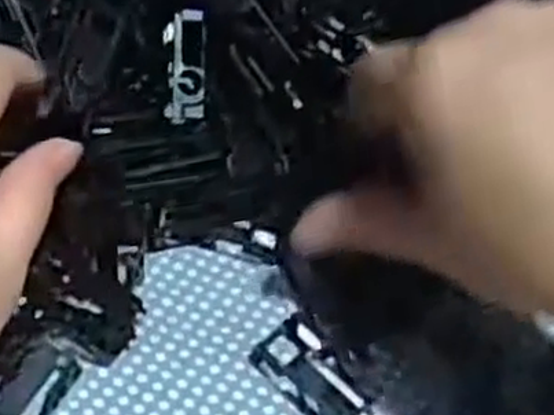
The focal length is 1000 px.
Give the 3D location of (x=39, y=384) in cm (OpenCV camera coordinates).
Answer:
(-7.4, 5.5, 30.7)

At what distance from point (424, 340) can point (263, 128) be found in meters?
0.09

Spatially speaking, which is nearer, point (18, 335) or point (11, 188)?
point (11, 188)

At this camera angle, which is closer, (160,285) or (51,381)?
(51,381)

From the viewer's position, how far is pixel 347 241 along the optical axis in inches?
11.69

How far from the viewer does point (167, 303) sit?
0.34 metres

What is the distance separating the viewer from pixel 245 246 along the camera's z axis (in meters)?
0.35

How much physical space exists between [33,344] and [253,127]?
0.10m

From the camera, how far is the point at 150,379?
0.32 meters

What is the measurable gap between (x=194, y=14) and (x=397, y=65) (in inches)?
3.67

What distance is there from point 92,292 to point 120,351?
0.069 ft

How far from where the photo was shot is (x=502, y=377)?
0.33m

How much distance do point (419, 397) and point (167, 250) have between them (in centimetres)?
9.6

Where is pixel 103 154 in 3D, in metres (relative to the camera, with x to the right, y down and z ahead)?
(-0.057, -0.018, 0.329)

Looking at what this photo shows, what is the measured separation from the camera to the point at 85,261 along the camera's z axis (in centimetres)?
32.3

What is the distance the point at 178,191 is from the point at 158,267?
2.8 centimetres

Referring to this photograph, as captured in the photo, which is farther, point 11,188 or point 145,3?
point 145,3

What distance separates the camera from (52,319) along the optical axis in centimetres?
31.7

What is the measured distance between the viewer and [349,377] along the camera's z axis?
323 millimetres

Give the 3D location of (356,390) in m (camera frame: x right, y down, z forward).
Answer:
(0.024, 0.057, 0.321)

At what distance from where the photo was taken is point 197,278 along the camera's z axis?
34.2 centimetres
